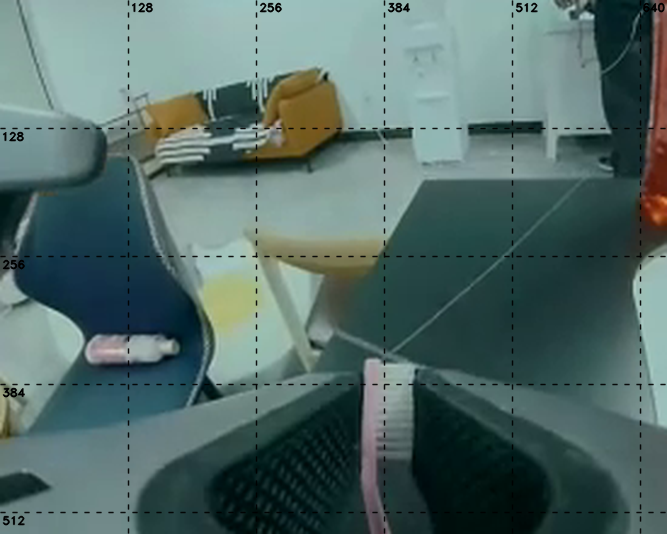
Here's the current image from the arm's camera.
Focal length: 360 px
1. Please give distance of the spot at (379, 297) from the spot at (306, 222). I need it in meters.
1.81 m
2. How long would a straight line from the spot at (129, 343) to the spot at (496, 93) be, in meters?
2.48 m
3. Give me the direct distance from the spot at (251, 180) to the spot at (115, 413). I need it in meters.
2.32 m
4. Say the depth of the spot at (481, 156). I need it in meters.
2.12 m
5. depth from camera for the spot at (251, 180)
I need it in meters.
2.78 m
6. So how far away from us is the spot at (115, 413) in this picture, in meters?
0.67 m
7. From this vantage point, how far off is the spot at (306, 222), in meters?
2.04 m
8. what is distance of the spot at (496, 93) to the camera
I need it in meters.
2.16 m
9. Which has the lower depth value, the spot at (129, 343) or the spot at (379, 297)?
The spot at (379, 297)
